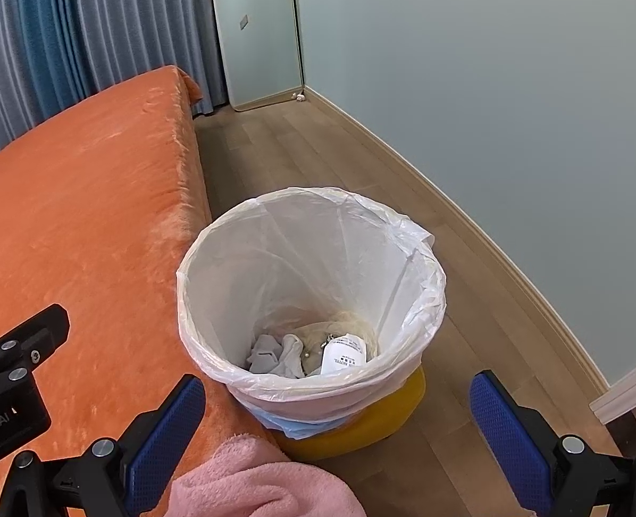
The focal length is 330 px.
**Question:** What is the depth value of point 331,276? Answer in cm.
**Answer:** 46.4 centimetres

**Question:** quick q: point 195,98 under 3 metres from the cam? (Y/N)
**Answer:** Y

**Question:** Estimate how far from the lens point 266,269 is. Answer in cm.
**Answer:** 42.8 centimetres

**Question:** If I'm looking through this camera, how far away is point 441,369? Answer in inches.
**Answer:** 29.3 inches

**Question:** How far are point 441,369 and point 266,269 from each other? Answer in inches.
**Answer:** 21.7 inches

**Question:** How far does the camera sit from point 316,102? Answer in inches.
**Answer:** 72.4 inches

